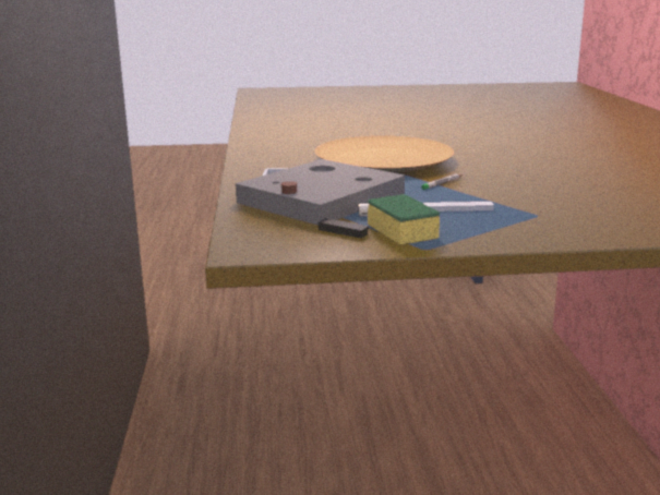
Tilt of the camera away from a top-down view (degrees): 70
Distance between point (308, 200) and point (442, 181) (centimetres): 29.0
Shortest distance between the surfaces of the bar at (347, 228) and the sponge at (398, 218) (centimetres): 1.6
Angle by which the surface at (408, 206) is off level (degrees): 0
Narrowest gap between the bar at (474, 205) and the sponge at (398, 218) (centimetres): 4.9
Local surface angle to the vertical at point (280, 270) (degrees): 2
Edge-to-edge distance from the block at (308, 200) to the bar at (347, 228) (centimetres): 0.6
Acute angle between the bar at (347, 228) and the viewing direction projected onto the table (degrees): 58
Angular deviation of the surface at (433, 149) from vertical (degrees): 66
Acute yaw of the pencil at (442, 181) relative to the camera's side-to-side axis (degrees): 45
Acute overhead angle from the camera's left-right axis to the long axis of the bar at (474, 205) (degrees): 2
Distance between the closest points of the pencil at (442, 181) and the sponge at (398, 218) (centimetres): 15.7
